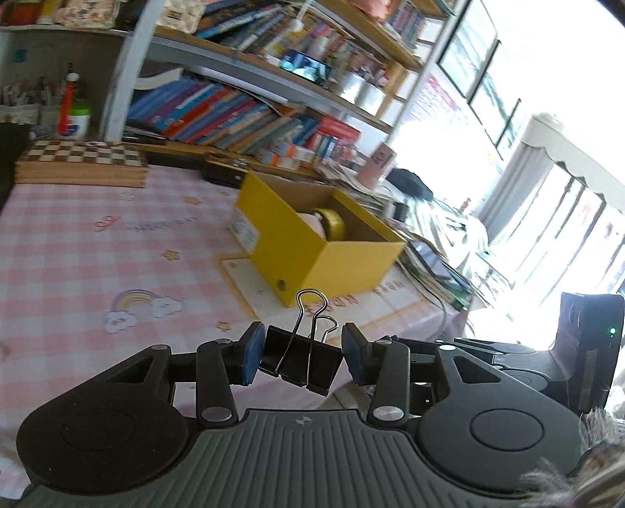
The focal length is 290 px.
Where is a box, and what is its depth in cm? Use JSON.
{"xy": [285, 249], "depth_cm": 41.9}
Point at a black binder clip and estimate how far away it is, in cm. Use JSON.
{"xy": [307, 362], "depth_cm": 13.8}
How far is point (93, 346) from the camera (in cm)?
22.9
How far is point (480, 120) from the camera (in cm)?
189.5
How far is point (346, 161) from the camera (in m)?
1.046
